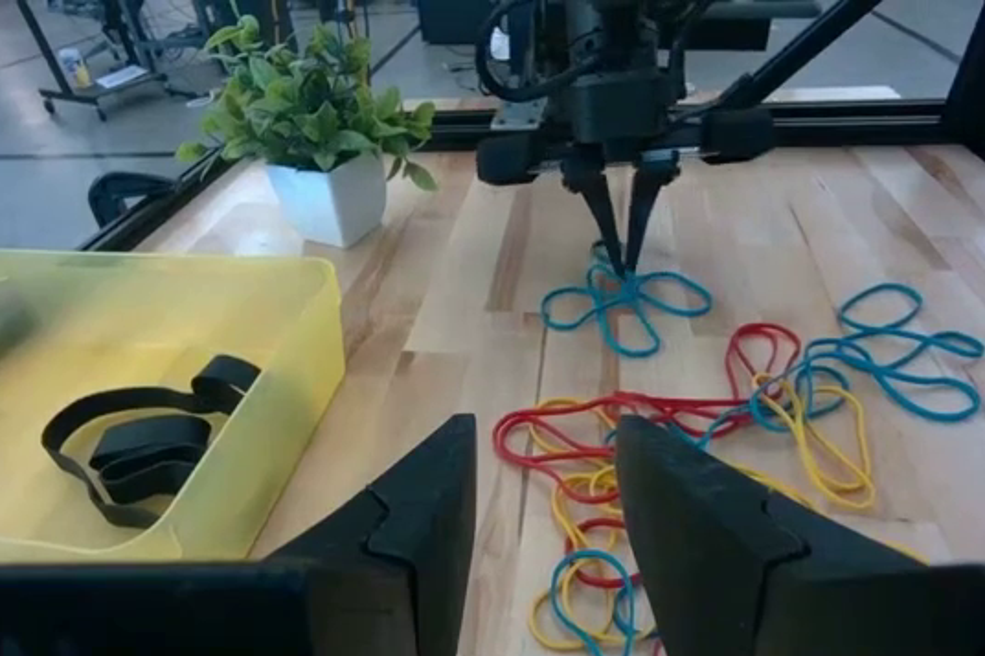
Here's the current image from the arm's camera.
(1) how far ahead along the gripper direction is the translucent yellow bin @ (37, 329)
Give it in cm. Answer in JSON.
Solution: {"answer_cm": 27.4}
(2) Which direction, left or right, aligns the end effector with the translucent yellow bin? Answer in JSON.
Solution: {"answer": "left"}
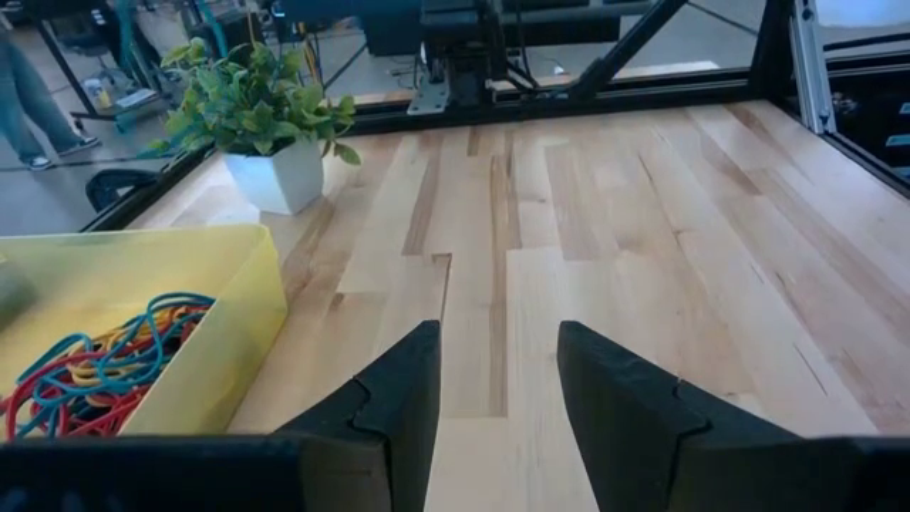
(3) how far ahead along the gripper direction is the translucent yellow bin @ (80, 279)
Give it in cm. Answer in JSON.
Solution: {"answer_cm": 23.7}
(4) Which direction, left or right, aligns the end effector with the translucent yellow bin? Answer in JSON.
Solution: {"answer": "left"}
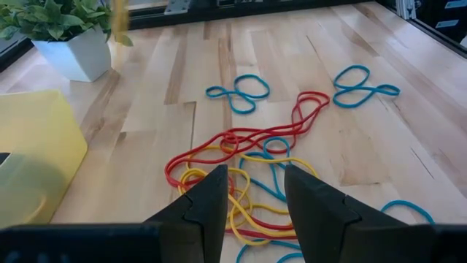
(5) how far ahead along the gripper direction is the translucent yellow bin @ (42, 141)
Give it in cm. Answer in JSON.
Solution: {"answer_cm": 8.2}
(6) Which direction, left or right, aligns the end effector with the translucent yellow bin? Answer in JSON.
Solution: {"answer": "left"}
